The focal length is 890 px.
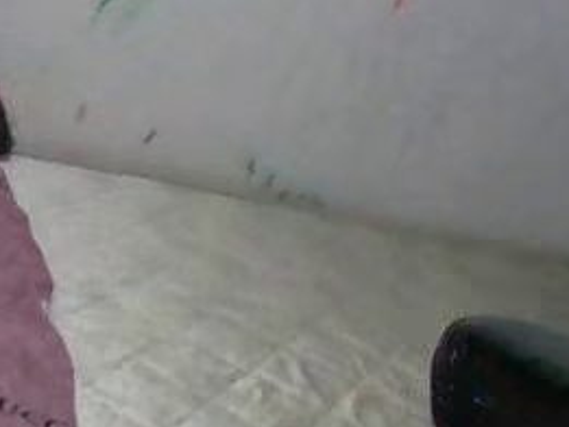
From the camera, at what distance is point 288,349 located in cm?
104.6

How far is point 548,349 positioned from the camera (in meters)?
0.088

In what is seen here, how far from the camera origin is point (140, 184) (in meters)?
1.382

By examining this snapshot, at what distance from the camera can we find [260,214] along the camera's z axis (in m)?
1.455

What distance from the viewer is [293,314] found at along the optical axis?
3.745 ft

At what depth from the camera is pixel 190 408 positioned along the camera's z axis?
0.853 m

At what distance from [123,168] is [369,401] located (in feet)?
2.008

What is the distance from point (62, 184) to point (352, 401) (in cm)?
54.6

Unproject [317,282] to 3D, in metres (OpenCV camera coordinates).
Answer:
(0.043, 0.098, 1.274)

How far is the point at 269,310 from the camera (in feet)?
3.687

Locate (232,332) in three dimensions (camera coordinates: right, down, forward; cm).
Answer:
(-6.3, 13.9, 103.5)

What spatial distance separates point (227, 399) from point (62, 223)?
382mm

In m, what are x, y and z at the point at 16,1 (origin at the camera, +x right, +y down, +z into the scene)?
(-0.385, -0.308, 1.245)

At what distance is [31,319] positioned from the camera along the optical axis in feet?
2.735

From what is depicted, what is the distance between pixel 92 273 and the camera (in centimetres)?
103.9
